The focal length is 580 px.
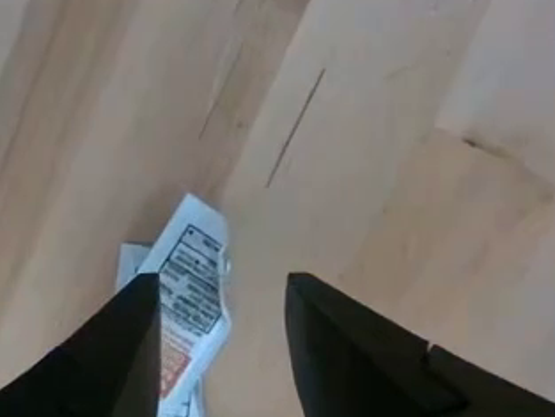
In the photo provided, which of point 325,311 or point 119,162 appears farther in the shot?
point 119,162

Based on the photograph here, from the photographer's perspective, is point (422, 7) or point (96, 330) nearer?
point (96, 330)

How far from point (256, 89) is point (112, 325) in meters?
0.102

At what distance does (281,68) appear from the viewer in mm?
167

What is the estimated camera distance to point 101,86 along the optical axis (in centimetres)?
16.1

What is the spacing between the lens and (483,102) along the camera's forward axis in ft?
0.573

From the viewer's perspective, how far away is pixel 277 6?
165 millimetres

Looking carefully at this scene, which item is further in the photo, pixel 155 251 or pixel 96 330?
pixel 155 251

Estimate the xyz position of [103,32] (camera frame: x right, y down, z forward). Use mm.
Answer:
(-50, -50, 160)

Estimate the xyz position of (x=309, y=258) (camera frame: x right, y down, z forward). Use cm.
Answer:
(0.9, 1.4, 17.3)

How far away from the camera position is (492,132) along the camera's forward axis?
0.576ft

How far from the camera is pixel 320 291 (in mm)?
99

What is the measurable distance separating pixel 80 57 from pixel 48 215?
0.047 m

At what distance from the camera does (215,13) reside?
0.163 metres

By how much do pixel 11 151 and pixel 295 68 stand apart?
8.6cm

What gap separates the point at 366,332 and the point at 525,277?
0.115 metres

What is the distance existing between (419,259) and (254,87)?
0.227 feet

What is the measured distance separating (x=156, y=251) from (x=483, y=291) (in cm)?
9.6

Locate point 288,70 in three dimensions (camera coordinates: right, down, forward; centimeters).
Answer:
(0.2, -3.9, 16.7)

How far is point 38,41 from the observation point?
0.157 m

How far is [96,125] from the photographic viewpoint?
162 mm
